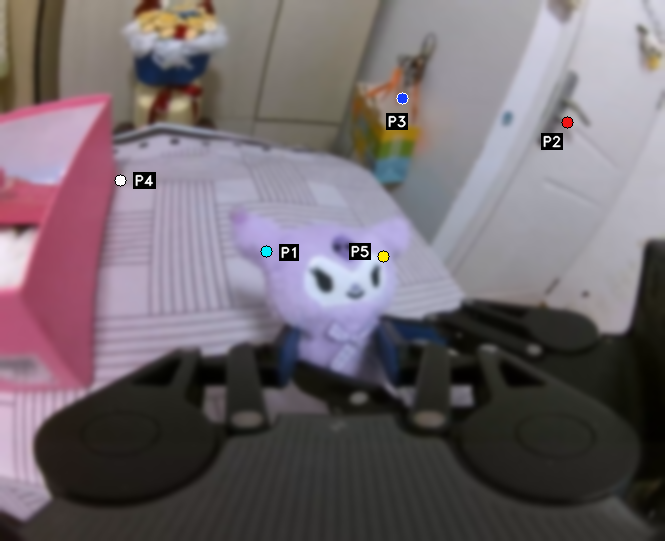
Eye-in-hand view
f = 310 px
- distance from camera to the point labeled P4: 32 centimeters
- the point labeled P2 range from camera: 61 centimeters
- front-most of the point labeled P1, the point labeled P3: The point labeled P1
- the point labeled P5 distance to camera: 17 centimeters
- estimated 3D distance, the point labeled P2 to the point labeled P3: 48 centimeters
